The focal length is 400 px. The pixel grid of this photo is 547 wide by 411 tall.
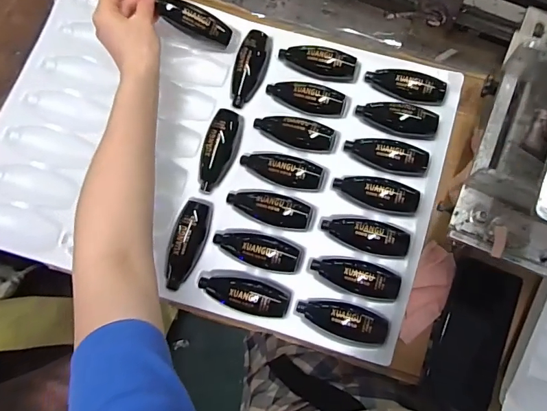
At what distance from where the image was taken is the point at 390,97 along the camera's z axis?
0.504 metres

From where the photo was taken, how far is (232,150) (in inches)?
20.02

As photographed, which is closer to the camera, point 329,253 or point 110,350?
point 110,350

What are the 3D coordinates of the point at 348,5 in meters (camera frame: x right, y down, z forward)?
(0.111, -0.292, 0.569)

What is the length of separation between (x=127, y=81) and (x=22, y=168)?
0.214 m

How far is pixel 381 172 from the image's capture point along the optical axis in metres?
0.481

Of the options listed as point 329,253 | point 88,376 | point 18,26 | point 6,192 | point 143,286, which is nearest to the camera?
point 88,376

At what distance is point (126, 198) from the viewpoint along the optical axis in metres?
0.386

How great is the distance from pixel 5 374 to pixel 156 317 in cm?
64.6

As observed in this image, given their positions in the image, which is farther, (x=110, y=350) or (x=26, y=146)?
(x=26, y=146)

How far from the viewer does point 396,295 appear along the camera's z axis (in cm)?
44.5

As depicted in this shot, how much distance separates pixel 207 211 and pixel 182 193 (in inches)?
1.61

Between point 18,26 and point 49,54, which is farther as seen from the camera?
point 18,26

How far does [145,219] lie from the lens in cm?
40.4

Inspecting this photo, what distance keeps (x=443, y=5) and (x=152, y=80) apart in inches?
13.69

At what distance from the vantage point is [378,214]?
1.539 ft

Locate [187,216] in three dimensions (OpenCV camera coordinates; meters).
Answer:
(-0.098, 0.013, 0.492)

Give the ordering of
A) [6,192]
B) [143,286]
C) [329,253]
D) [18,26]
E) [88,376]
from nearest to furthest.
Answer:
[88,376] < [143,286] < [329,253] < [6,192] < [18,26]

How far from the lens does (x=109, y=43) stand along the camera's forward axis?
0.458 metres

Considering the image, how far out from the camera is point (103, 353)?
0.286 m

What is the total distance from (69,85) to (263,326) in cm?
40.4

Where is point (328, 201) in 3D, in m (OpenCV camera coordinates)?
(0.068, -0.006, 0.481)

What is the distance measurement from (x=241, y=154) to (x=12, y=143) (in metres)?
0.287
